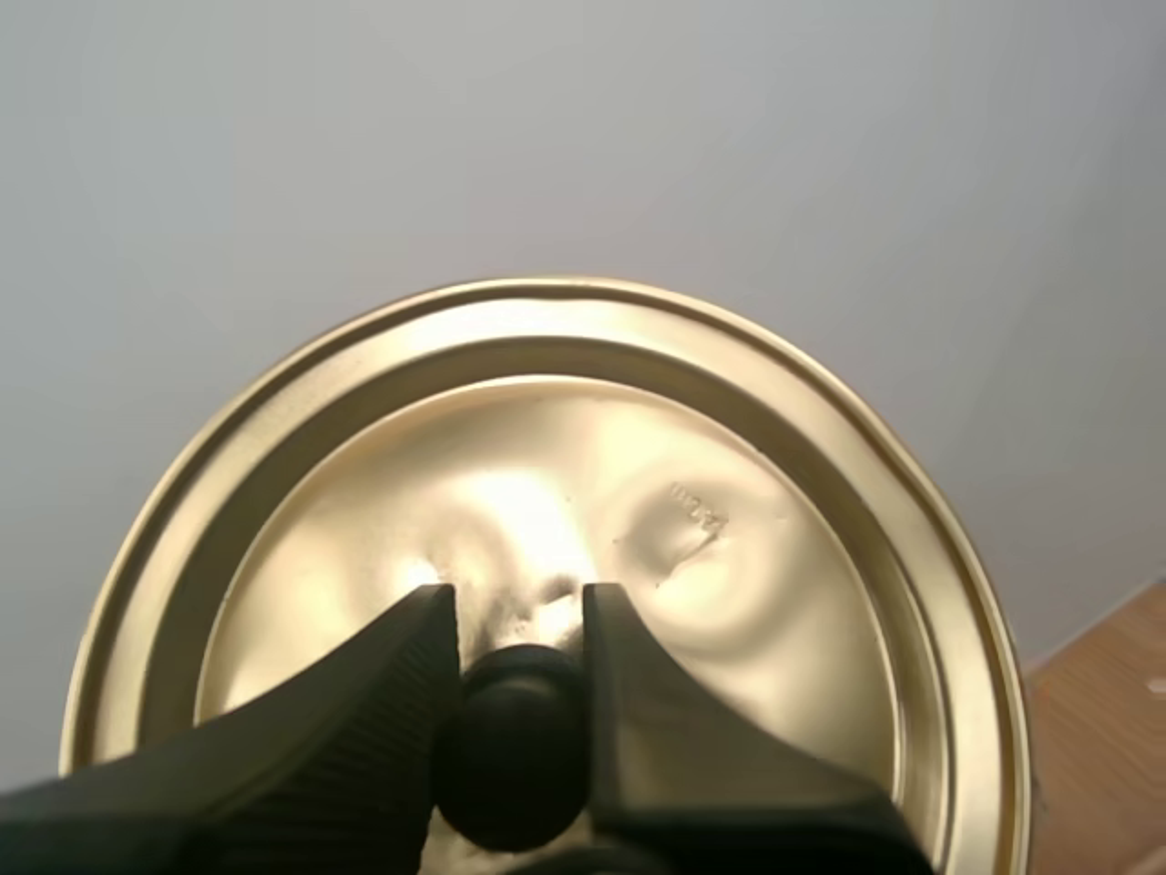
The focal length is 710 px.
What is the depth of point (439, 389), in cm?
14.4
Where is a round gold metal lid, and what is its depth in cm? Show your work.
Location: (520, 442)
Edge pixels: (149, 503), (996, 601)
Size in the image = √((996 - 149)² + (601 - 503)²) = 853 px
Actual size ≈ 15.8 cm
Depth = focal length · actual size / size in the image = 710 · 15.8 / 853 = 13.2 cm
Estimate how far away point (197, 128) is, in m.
0.27
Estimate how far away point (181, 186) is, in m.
0.28
